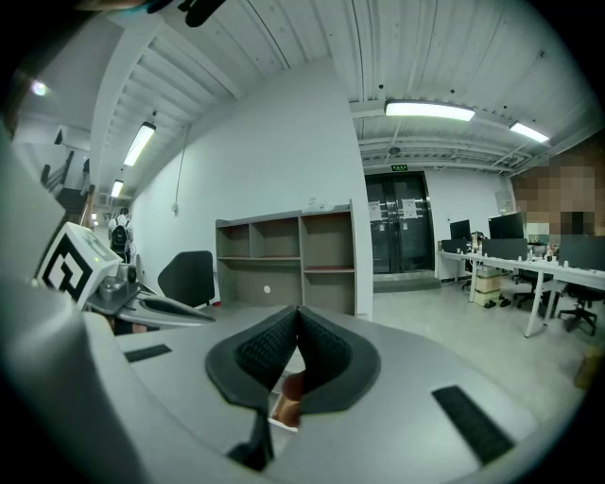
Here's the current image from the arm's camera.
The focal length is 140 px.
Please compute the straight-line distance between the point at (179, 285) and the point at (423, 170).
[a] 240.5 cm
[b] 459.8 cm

[b] 459.8 cm

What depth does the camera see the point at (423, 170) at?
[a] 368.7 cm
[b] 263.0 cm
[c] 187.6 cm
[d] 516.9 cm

[b] 263.0 cm

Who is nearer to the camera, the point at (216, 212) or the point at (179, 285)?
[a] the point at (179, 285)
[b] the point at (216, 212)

[a] the point at (179, 285)

